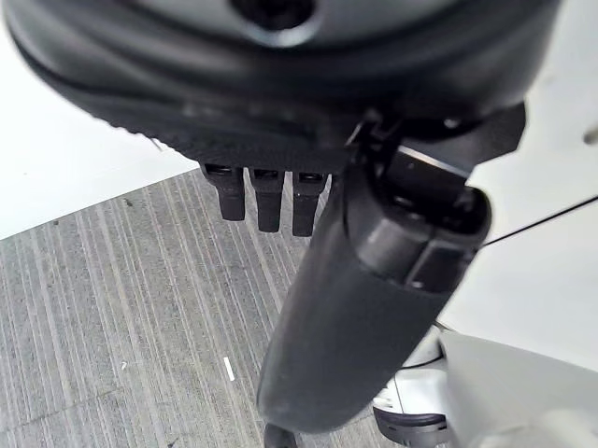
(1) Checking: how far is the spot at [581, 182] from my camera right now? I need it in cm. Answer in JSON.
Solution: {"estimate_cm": 17.8}
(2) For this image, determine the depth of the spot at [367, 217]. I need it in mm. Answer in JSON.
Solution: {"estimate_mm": 53}
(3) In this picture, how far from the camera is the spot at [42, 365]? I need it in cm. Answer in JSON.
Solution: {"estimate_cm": 62.5}
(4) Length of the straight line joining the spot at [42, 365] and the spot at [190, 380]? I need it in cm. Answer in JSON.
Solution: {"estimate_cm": 33.8}
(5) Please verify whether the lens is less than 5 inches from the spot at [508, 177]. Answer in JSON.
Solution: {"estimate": false}
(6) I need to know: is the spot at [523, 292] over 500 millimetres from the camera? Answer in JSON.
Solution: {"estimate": false}
